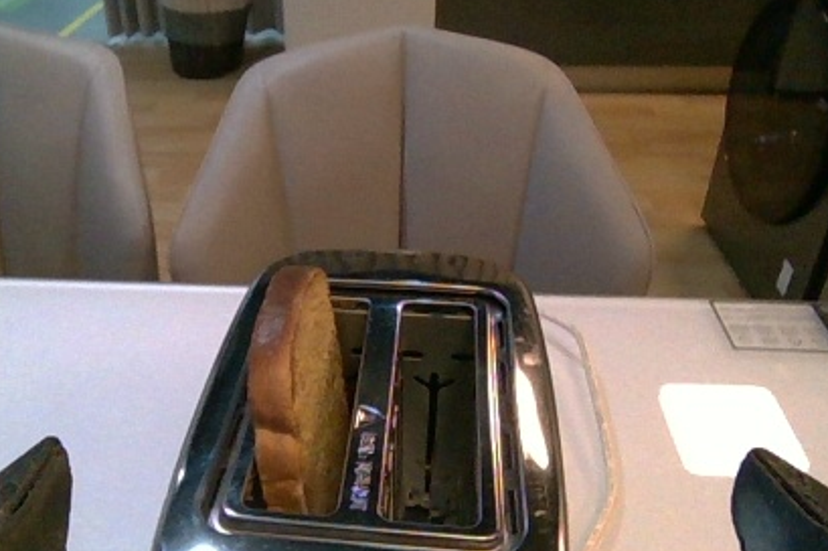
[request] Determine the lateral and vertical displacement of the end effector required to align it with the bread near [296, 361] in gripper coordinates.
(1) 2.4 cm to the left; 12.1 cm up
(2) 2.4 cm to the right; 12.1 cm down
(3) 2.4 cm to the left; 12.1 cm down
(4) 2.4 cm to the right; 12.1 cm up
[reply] 3
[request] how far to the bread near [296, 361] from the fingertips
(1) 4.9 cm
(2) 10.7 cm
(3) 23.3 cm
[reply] 3
